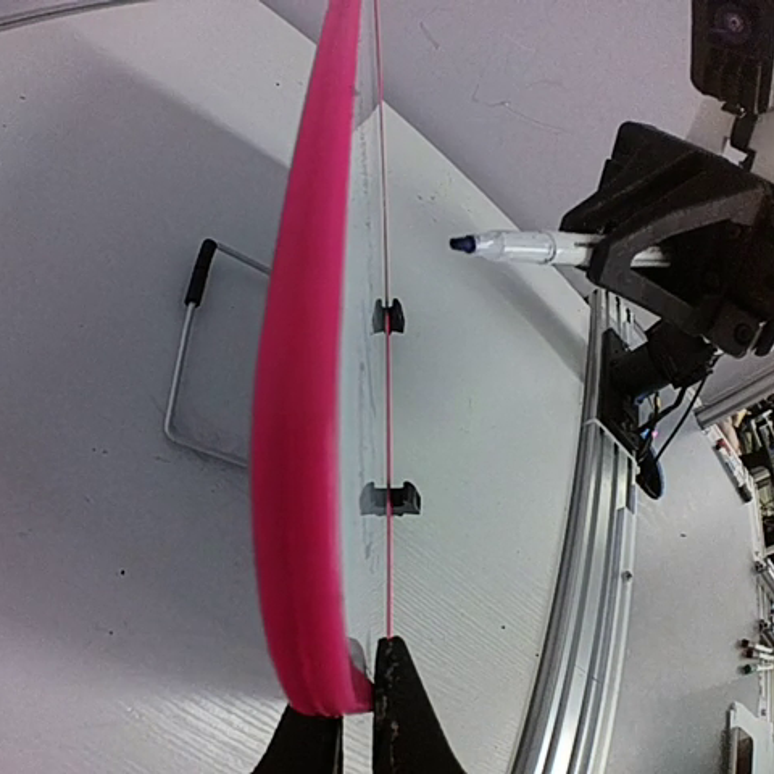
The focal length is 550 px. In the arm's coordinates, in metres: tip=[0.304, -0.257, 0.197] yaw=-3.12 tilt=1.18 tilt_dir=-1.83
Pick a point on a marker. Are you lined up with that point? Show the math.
Marker: at (540, 249)
Spot straight below the gripper: (141, 687)
Offset right in the picture ≈ 0.032 m
Offset up in the picture ≈ 0.098 m
Picture right, in the arm's axes = (cos(yaw), sin(yaw)) = (cos(-3.12), sin(-3.12)) = (-1.000, -0.022)
Picture up, in the arm's axes = (-sin(yaw), cos(yaw)) = (0.022, -1.000)
Move = offset right × picture right + offset up × picture up = 0.032 × (-1.000, -0.022) + 0.098 × (0.022, -1.000) = (-0.030, -0.099) m
Goal = tip + move = (0.304, -0.257) + (-0.030, -0.099) = (0.274, -0.356) m
Length of the move = √((-0.030)² + (-0.099)²) = 0.103 m
Lined up (within 0.02 m)? 0.103 ≥ 0.02, so no
